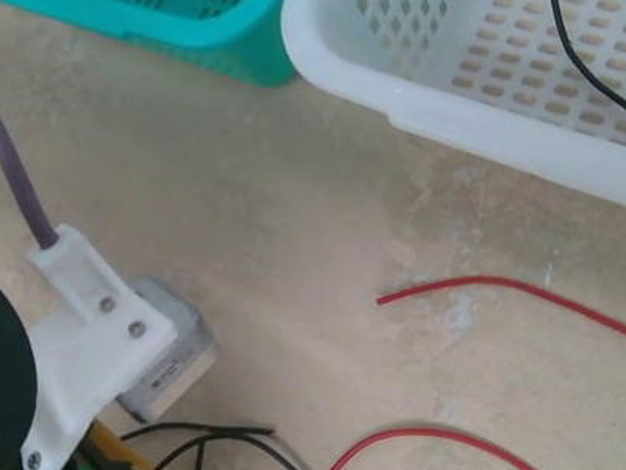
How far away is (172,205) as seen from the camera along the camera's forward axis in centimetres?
36.0

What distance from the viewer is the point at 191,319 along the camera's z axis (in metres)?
0.220

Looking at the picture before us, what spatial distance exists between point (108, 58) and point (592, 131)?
0.966ft

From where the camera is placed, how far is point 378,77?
0.748ft

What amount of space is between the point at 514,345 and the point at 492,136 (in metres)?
0.118

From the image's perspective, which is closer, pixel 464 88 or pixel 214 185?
pixel 464 88

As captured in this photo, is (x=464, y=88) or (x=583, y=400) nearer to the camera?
(x=583, y=400)

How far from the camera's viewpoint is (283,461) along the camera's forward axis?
29.4 cm

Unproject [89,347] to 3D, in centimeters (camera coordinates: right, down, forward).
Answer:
(-7.6, 3.8, 20.2)

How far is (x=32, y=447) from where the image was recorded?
0.609 ft

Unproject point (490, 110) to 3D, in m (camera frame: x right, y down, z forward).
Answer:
(0.058, -0.041, 0.215)

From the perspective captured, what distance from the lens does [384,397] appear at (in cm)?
29.5

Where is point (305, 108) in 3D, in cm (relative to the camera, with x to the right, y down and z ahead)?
(-0.5, -7.1, 35.6)

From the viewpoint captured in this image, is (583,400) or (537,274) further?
(537,274)

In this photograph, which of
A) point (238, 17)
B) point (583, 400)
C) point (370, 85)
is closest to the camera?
point (370, 85)

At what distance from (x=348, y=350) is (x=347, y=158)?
104 mm

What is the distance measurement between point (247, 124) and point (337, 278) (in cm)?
11.0

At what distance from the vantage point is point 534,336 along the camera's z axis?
28.8 cm

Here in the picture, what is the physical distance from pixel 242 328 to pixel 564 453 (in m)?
0.162

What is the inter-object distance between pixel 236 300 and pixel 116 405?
0.298ft

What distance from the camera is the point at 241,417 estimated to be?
310mm

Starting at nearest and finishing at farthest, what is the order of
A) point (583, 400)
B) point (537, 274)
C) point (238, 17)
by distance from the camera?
point (238, 17) < point (583, 400) < point (537, 274)

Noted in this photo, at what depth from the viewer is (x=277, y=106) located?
14.25 inches
